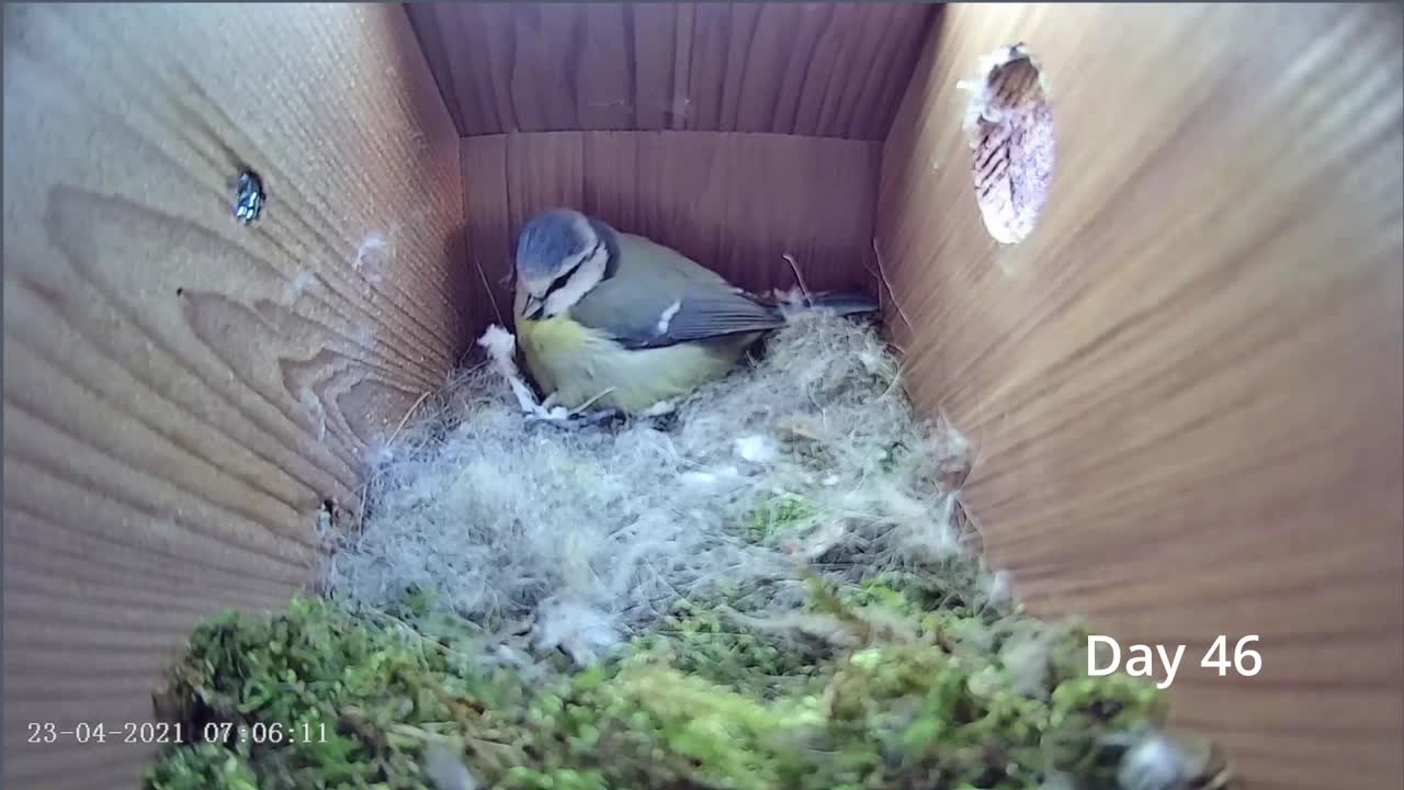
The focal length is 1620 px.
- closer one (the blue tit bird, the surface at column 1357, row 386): surface at column 1357, row 386
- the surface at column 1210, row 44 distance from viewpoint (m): 0.25
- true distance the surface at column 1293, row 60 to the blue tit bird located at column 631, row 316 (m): 0.24
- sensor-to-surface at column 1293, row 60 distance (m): 0.25
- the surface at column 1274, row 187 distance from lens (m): 0.26
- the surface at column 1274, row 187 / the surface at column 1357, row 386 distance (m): 0.03
